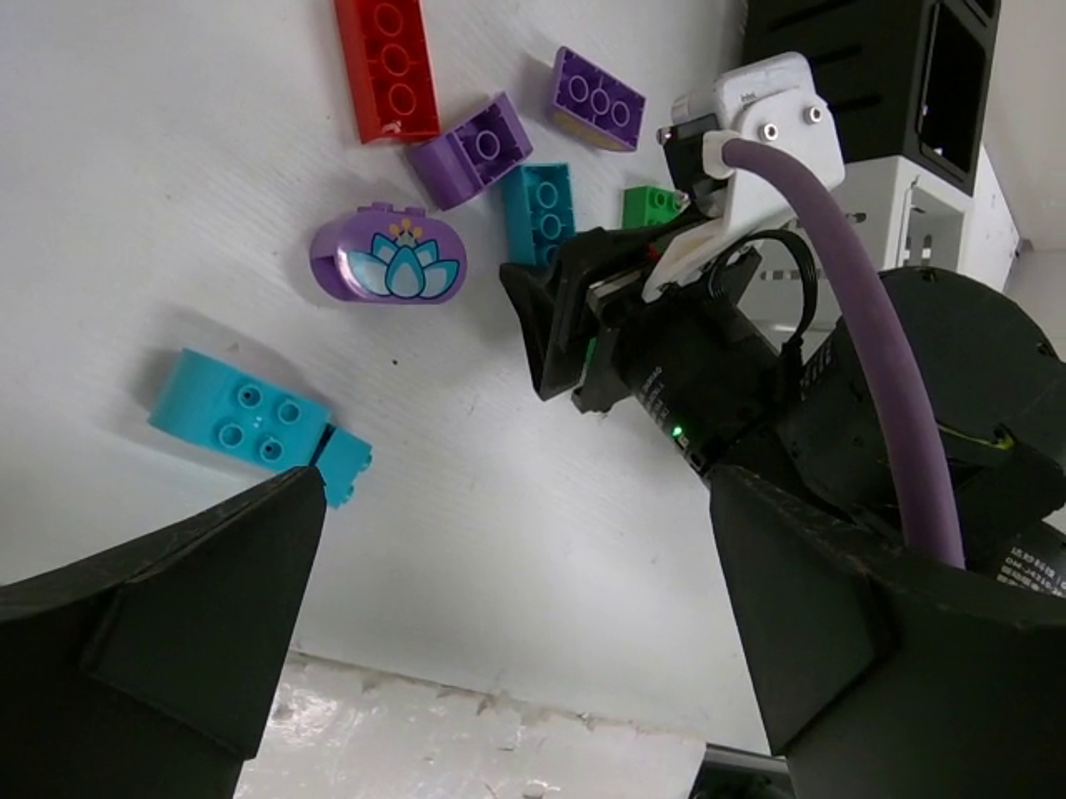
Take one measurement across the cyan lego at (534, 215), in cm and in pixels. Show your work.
Physical size ~ 3.5 cm
Endpoints: (507, 219), (571, 211)
Apparent size = sqrt((571 - 507)**2 + (219 - 211)**2) = 64 px
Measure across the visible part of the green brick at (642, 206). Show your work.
Physical size ~ 3.3 cm
Endpoints: (623, 209), (677, 202)
Apparent size = sqrt((677 - 623)**2 + (209 - 202)**2) = 54 px
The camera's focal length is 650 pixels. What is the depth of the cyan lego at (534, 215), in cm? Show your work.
Depth = focal length * physical size / apparent size = 650 * 3.5 / 64 = 35.5 cm
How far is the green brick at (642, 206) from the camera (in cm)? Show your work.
Depth = focal length * physical size / apparent size = 650 * 3.3 / 54 = 39.7 cm
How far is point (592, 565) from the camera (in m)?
0.424
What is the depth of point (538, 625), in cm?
40.2
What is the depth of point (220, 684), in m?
0.104
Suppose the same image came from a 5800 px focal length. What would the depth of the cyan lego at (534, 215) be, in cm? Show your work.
Depth = focal length * physical size / apparent size = 5800 * 3.5 / 64 = 317.2 cm
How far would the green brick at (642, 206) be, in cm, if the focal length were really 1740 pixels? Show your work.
Depth = focal length * physical size / apparent size = 1740 * 3.3 / 54 = 106.3 cm
